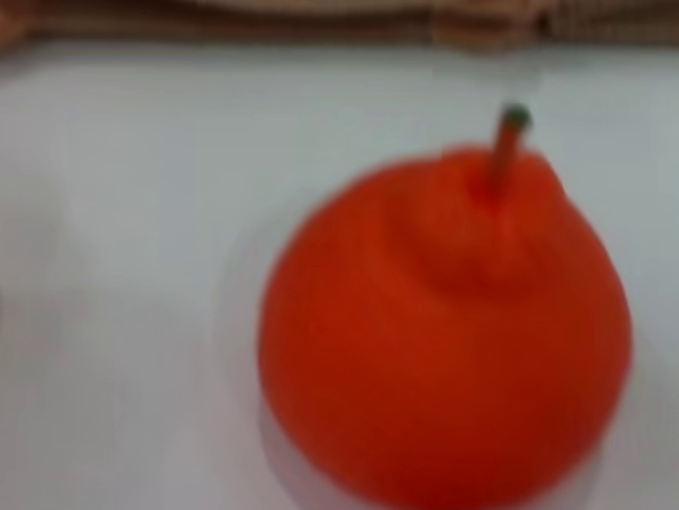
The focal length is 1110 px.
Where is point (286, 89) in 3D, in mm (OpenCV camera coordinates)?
(-14, -45, 300)

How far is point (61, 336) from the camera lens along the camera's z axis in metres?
0.252

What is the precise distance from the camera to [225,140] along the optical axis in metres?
0.288

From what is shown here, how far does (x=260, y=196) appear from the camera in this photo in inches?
10.99

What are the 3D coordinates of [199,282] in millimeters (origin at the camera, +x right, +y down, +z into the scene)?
(-33, 7, 264)

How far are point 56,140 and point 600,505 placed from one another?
15.7cm

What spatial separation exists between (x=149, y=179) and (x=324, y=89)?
56 mm

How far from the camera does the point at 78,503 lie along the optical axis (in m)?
0.229

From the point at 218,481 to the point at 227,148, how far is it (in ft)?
0.295

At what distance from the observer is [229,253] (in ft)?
0.882

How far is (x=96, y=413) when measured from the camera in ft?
0.794

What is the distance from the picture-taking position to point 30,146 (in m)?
0.278

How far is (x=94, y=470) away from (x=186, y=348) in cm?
3.5

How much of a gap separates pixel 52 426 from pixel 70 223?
0.053 meters

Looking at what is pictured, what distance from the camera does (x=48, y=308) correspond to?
25.5 centimetres

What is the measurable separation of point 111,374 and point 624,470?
0.116m

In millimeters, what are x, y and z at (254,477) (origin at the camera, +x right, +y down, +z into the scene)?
(-18, 47, 239)

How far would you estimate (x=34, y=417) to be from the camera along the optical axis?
0.786 feet
